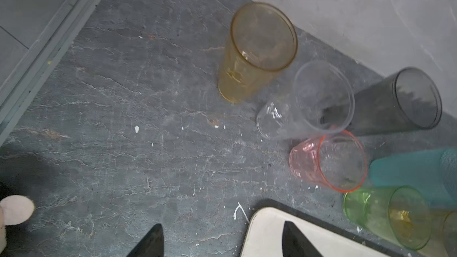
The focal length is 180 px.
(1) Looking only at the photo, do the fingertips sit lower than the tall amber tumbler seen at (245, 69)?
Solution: yes
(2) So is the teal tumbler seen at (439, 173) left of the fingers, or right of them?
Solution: right
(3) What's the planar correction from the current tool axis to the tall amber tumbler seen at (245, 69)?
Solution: 2.5 cm to the right; 5.1 cm up
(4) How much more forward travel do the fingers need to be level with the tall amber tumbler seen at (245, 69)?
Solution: 16.4 cm
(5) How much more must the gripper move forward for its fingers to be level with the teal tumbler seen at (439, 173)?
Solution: 14.8 cm
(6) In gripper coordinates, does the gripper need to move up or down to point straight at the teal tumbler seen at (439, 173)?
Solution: down
